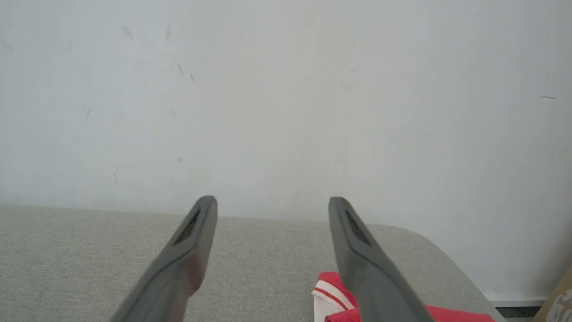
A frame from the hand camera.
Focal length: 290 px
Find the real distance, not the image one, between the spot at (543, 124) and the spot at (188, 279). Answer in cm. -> ~73.6 centimeters
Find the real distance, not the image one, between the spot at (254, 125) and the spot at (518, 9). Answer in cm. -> ~48.4 centimeters
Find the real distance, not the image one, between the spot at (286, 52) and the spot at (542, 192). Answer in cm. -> ~63.0 centimeters
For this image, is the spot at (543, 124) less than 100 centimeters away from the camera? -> yes
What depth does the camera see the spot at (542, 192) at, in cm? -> ~64.6 centimeters
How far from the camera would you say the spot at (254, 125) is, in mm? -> ~535 millimeters
